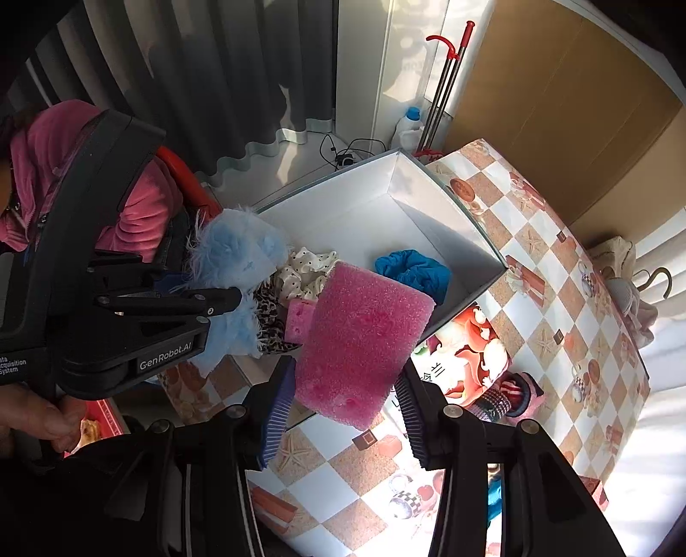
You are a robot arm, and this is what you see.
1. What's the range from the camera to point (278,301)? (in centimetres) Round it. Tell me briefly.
Approximately 29 cm.
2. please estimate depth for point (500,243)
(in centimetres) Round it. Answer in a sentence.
I'd say 38 cm.
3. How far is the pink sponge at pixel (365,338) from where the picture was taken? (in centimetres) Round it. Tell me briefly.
Depth: 10 cm.
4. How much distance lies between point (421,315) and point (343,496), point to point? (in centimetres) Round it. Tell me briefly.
Around 29 cm.
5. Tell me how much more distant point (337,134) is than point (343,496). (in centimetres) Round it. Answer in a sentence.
Depth difference is 91 cm.
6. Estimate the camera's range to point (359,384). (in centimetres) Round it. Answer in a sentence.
I'd say 10 cm.
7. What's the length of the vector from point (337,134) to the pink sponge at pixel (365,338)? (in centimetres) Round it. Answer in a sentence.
The distance is about 134 cm.
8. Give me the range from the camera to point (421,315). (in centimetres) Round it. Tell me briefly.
Close to 10 cm.
